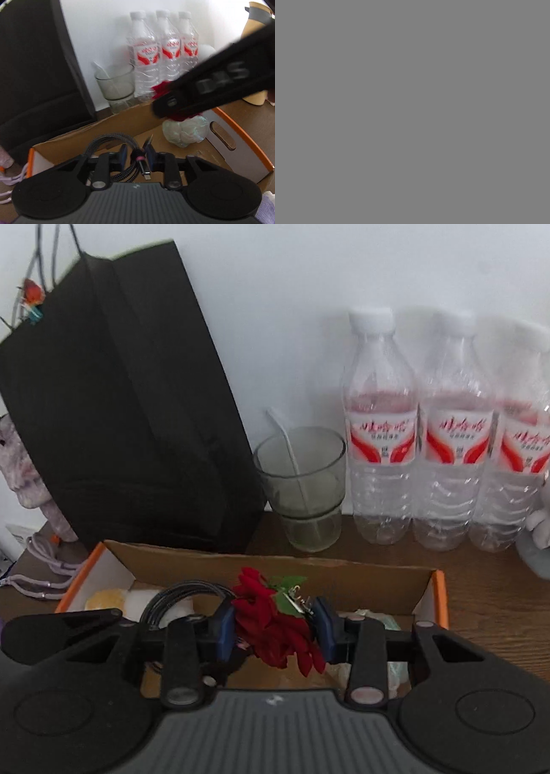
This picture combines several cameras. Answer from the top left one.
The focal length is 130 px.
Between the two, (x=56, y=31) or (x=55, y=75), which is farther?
(x=55, y=75)

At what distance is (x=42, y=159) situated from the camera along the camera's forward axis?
18.5cm

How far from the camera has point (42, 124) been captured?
0.188 m

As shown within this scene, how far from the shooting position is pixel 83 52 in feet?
0.797

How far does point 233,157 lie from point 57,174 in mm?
238

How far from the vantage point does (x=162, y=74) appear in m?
0.294

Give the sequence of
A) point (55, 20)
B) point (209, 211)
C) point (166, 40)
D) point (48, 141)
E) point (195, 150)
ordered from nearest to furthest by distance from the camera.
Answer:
point (209, 211), point (55, 20), point (48, 141), point (195, 150), point (166, 40)

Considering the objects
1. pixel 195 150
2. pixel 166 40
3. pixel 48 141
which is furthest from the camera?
pixel 166 40

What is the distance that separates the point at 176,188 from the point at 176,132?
159mm

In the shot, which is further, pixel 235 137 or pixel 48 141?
pixel 48 141

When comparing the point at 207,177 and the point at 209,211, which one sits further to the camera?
the point at 207,177

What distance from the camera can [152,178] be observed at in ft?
0.605

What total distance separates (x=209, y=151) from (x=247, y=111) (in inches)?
7.67

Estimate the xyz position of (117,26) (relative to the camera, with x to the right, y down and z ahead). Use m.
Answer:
(-0.045, -0.198, 0.233)

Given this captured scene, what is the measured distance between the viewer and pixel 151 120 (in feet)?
0.794

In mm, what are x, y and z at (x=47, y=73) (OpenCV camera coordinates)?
(-129, -60, 146)

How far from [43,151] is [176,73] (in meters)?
0.344

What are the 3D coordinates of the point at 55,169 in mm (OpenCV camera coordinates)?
(-53, 35, 66)

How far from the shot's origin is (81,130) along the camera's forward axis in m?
0.196

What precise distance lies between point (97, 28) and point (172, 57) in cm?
18.3

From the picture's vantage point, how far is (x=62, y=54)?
138mm

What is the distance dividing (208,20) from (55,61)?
438mm

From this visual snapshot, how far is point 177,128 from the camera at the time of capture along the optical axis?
0.676 feet
